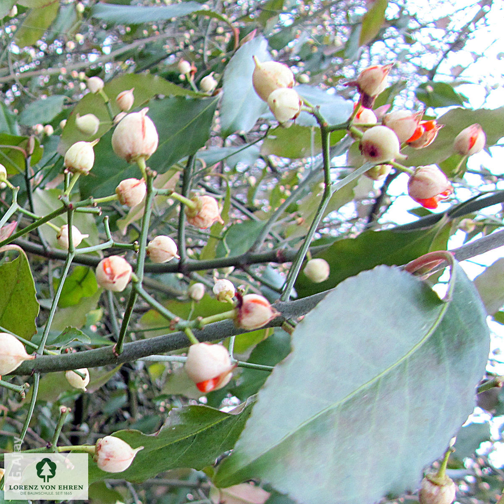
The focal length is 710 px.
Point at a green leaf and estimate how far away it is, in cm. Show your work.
Pixel: (179, 441)
Endpoints: (89, 478), (249, 413)
Size in pixels = sqrt((249 - 89)**2 + (478 - 413)**2) = 173 px
Actual size ~ 3.1 cm
Depth = focal length * actual size / size in pixels = 710 * 3.1 / 173 = 12.7 cm
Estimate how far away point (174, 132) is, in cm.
17.0
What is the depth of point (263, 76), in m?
0.118
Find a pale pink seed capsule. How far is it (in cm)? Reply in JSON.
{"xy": [135, 136], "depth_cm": 11.4}
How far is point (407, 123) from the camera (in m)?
0.117
